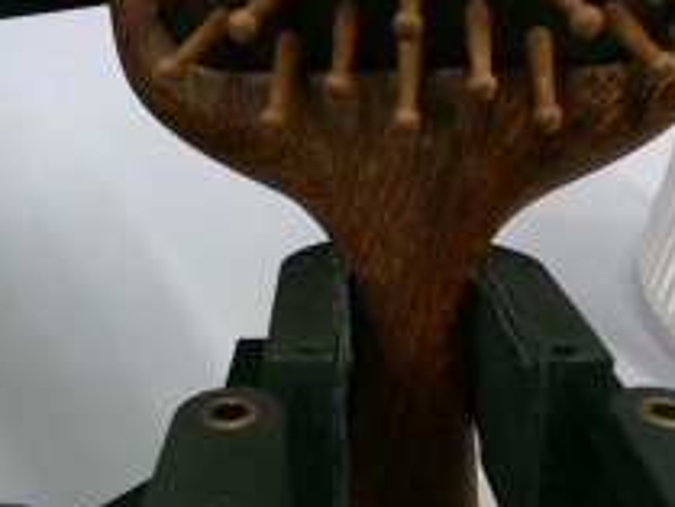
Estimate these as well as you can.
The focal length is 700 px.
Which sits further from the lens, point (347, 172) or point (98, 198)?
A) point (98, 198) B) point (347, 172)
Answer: A) point (98, 198)
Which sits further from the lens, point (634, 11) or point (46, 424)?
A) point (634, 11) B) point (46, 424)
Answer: B) point (46, 424)
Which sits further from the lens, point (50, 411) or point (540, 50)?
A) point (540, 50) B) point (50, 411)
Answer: B) point (50, 411)
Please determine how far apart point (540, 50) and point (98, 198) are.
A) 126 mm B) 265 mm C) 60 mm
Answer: B) 265 mm
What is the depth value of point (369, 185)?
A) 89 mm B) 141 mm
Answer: A) 89 mm
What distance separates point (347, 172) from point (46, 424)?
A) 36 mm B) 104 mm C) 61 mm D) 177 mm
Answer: D) 177 mm
